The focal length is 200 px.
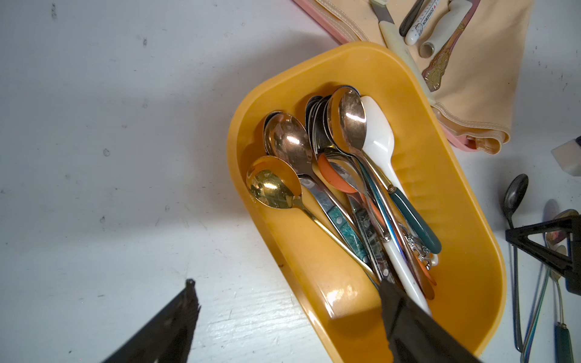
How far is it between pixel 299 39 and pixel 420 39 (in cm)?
15.7

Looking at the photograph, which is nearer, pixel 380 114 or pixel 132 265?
pixel 132 265

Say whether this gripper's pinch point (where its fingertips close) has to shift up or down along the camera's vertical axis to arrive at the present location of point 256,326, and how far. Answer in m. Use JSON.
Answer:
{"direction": "down", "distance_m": 0.072}

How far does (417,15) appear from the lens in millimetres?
254

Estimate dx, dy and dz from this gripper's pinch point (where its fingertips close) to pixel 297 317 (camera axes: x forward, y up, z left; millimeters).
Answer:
(94, -71, -8)

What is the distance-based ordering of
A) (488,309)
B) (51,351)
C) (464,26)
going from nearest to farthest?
(51,351) < (488,309) < (464,26)

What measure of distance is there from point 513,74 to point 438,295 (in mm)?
282

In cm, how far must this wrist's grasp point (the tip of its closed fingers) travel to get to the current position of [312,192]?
10.6

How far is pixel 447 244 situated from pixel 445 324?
0.225 ft

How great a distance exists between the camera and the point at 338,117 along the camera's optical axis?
0.565ft

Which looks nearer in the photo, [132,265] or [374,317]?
[132,265]

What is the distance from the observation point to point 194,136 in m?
0.179

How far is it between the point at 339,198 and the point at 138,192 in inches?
6.82

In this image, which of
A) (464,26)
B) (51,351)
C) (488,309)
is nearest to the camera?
(51,351)

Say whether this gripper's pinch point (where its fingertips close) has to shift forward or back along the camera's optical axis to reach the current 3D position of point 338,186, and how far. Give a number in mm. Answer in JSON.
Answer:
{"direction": "forward", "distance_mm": 81}

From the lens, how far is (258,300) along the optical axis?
0.595 ft

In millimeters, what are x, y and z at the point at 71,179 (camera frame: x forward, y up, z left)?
(152, -2, 163)

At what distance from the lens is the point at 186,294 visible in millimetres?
85

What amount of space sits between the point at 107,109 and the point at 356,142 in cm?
21.0

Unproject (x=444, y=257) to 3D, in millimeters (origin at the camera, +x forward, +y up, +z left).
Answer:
(214, -78, -163)

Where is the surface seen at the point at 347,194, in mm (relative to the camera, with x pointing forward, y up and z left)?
(188, -14, -54)

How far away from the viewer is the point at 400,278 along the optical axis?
0.189 m

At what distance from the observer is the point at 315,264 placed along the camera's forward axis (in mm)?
195

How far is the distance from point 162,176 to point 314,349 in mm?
201

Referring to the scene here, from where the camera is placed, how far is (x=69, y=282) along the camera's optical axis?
0.147 m

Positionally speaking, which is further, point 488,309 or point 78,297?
point 488,309

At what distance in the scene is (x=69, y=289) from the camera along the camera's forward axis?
0.146m
